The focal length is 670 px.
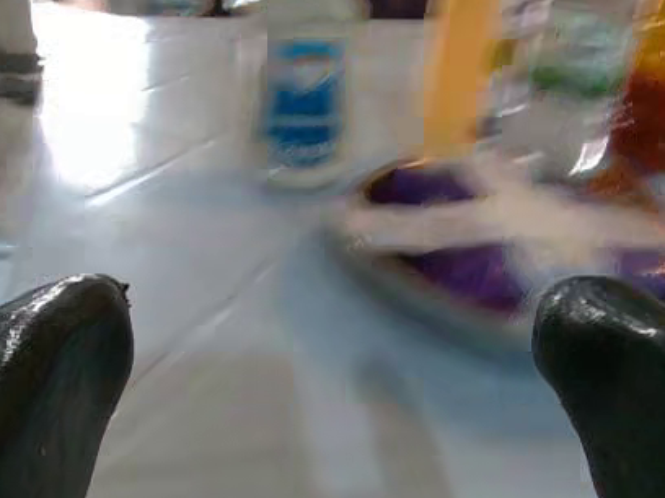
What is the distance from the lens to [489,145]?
0.41 m

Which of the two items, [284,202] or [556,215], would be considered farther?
[284,202]

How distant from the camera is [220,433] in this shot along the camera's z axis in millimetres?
203

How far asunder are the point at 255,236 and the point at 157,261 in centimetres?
5.0

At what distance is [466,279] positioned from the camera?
0.27 metres

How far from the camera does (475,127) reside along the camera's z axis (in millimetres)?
409

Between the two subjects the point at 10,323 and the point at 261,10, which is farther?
the point at 261,10

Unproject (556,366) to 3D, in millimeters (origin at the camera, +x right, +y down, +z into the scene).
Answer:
(32, 17, 96)

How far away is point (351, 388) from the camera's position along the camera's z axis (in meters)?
0.23

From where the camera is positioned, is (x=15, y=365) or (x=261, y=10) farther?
(x=261, y=10)

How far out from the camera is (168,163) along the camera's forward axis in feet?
1.29

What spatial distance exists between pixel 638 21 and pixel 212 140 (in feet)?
0.84

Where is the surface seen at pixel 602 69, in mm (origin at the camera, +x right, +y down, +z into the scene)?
(141, -94, 354)

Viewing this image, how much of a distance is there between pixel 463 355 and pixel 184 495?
0.392 ft

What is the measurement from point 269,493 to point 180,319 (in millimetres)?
90

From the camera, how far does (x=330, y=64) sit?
0.36 m

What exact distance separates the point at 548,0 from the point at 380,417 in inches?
10.20

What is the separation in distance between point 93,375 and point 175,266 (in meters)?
0.21

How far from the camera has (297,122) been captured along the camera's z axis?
37.1cm

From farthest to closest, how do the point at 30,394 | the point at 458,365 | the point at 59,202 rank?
the point at 59,202 > the point at 458,365 > the point at 30,394

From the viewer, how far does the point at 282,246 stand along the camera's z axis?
1.024 feet

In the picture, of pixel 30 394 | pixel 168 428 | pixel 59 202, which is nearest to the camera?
pixel 30 394

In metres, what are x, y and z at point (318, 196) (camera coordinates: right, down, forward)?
(-0.008, -0.029, 0.366)
